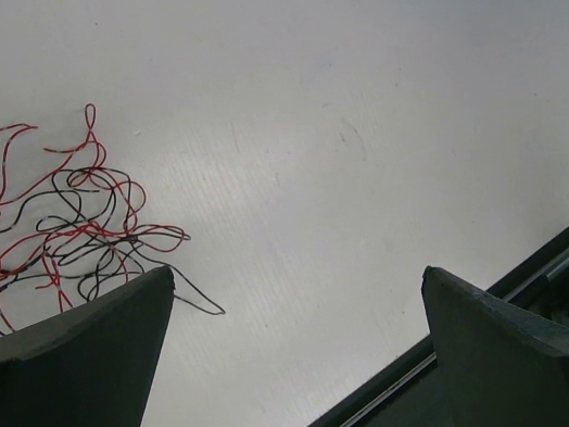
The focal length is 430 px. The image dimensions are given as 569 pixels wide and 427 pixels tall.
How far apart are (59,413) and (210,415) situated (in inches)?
12.28

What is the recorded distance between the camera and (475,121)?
47.2cm

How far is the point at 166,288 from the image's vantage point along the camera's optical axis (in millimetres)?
144

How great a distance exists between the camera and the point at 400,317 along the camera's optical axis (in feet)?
1.441

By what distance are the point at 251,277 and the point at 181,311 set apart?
2.53 inches

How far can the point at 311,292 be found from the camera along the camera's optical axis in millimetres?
396

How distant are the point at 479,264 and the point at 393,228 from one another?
0.133 metres

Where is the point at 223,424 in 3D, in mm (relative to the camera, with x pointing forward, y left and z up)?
(365, 53, -183)

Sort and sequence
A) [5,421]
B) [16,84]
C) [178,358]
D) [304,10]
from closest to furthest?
[5,421] → [16,84] → [178,358] → [304,10]

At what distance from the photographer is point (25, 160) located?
0.995ft

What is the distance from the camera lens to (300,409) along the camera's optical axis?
395mm

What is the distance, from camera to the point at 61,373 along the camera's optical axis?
0.081 metres

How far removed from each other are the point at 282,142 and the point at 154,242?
139 millimetres

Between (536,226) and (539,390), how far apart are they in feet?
1.719

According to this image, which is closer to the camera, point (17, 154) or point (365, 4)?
point (17, 154)

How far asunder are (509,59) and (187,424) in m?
0.517

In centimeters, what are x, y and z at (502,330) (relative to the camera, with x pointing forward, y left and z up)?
(8.8, -4.7, -2.5)

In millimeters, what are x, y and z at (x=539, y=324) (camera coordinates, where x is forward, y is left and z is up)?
(90, -56, -24)

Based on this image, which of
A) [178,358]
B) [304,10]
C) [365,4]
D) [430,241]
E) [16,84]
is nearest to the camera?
[16,84]

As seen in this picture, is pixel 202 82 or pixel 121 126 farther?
pixel 202 82

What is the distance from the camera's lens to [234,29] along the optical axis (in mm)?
360

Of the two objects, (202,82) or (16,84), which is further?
(202,82)

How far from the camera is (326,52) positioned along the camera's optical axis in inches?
15.56
